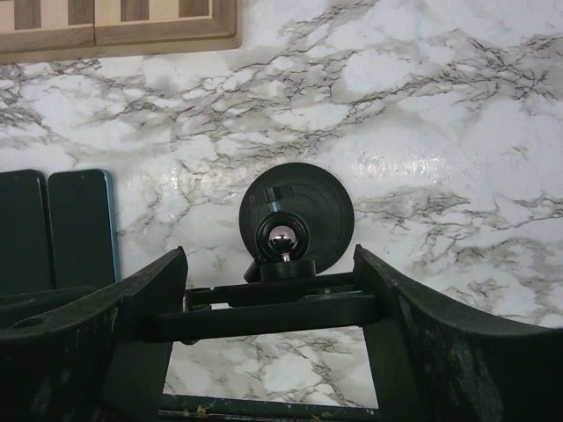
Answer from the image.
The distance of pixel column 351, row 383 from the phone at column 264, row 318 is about twenty-eight centimetres.
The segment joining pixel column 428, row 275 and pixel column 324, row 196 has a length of thirteen centimetres.
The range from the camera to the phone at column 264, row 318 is eleven centimetres.
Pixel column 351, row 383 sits thirty-four centimetres from the camera.
